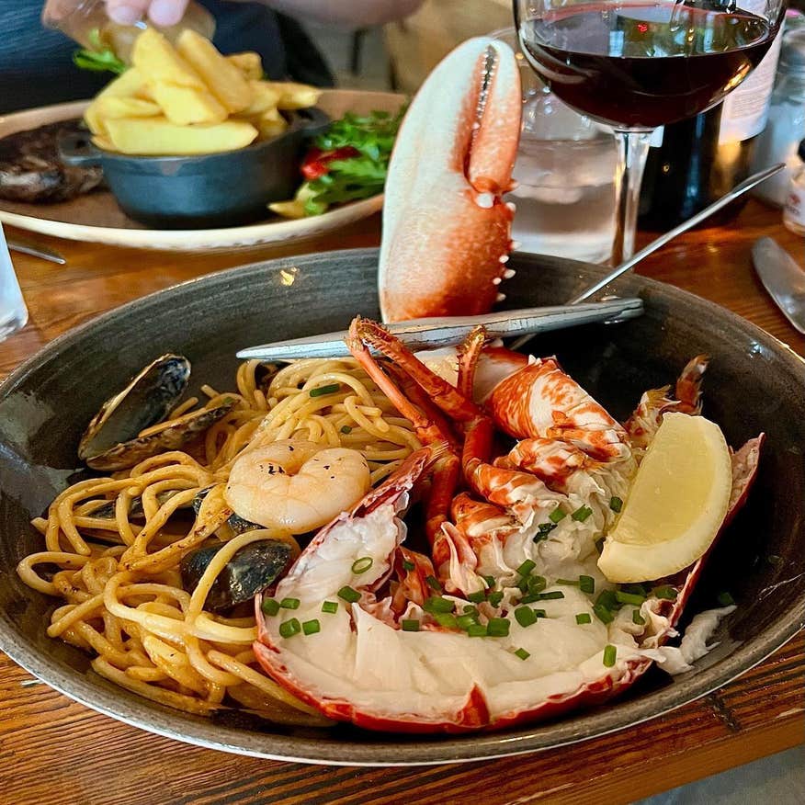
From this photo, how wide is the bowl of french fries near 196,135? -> roughly 13.6 cm
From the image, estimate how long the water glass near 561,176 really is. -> 11.5 cm, roughly.
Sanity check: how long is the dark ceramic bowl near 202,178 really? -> It measures roughly 12.6 cm.
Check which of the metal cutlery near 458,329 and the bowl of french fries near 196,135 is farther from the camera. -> I'd go with the bowl of french fries.
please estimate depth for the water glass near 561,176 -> Depth: 57.9 cm.
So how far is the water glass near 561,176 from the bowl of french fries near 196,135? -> approx 19.8 cm
